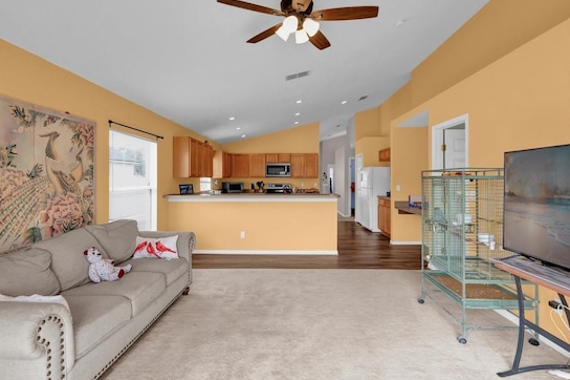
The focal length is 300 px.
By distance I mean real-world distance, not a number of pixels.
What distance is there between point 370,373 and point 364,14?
2.56 m

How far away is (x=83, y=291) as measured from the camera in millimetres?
2291

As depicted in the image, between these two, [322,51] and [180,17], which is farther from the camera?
[322,51]

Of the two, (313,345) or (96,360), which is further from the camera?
(313,345)

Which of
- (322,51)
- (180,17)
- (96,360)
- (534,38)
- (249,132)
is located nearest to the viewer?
(96,360)

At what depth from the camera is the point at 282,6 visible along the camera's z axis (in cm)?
219

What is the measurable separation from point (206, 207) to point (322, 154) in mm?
7899

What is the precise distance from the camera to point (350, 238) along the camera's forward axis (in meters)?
6.93

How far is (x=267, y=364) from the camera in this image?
2.14 m

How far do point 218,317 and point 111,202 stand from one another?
206 cm

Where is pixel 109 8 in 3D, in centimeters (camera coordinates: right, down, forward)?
(-121, -125, 205)

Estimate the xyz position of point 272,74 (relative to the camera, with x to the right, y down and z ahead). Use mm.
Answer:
(-162, -1543, 3975)

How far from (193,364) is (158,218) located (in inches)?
126

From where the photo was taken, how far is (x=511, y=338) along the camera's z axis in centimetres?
256

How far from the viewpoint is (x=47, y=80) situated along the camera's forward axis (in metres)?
2.64

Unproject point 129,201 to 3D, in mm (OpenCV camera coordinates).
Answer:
(-2197, 157, 4163)

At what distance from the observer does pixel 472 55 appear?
3882 mm

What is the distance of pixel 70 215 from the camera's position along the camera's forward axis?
291cm

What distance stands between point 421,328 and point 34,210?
3561mm

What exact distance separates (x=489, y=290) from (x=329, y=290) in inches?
64.4

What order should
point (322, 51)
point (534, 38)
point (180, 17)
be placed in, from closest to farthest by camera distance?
1. point (180, 17)
2. point (534, 38)
3. point (322, 51)

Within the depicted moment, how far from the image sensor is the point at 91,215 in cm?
322

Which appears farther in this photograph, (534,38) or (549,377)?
(534,38)
